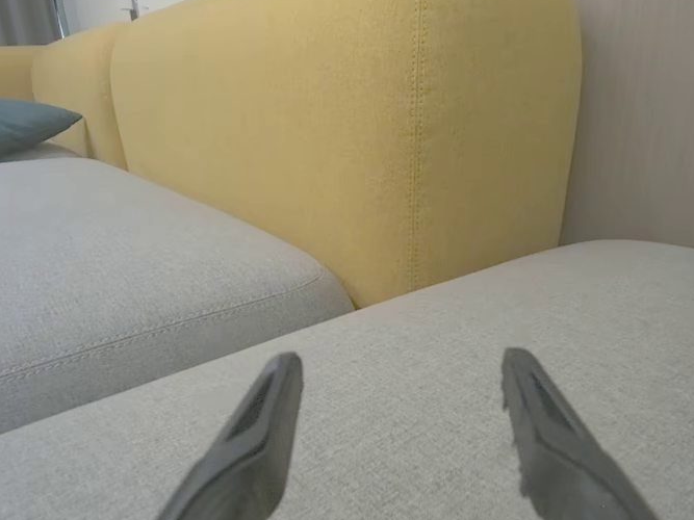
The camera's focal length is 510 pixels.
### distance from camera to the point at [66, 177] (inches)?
About 40.6 in from the camera.

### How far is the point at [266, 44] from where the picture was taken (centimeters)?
The camera is 69.8 cm from the point at [266, 44].

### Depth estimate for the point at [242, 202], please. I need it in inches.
The point at [242, 202] sits about 32.7 in away.

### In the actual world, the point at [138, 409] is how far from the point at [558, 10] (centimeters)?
59.6 cm

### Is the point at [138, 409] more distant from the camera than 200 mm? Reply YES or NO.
YES

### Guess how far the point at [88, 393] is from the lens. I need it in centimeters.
Approximately 41.9 cm.

